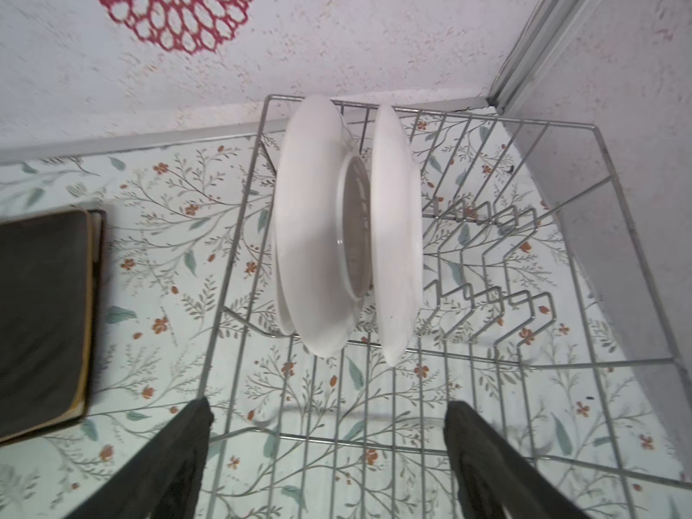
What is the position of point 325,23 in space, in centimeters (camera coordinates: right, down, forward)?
(-2.6, -27.2, 35.0)

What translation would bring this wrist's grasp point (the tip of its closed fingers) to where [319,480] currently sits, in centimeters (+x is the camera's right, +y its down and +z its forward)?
(-1.8, 13.9, 17.1)

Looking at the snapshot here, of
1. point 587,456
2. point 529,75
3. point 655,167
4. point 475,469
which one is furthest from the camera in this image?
point 529,75

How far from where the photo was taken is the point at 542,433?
0.990 feet

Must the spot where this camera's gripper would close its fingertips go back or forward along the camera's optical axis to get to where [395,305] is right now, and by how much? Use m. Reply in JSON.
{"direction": "forward", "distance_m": 0.084}

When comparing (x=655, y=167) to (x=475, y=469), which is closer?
(x=475, y=469)

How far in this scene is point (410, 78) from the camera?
17.63 inches

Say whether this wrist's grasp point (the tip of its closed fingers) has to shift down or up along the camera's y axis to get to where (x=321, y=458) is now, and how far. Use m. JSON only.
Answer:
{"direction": "down", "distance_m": 0.124}

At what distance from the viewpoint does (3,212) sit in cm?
32.3

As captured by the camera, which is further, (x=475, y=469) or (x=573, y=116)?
(x=573, y=116)

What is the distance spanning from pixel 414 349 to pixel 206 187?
314 mm

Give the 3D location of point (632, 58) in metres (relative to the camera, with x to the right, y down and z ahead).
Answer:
(0.320, -0.212, 0.339)

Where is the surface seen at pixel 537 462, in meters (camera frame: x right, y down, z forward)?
(0.182, 0.181, 0.291)

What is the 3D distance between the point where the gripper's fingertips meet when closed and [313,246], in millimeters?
99

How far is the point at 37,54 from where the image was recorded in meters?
0.299

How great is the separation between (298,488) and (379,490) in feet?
0.240

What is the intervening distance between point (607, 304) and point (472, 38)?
15.25 inches

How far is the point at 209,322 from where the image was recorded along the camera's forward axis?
305 millimetres

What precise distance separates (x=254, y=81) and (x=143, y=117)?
0.540 ft

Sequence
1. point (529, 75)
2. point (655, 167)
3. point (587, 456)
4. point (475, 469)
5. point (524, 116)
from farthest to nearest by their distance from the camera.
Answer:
point (524, 116) → point (529, 75) → point (655, 167) → point (587, 456) → point (475, 469)

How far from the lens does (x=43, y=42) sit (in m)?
0.291

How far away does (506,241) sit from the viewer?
1.247 ft

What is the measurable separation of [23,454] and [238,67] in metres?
0.444

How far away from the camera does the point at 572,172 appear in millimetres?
426

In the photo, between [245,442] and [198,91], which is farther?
[198,91]

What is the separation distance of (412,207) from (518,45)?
0.413m

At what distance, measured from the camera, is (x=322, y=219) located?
18.0 cm
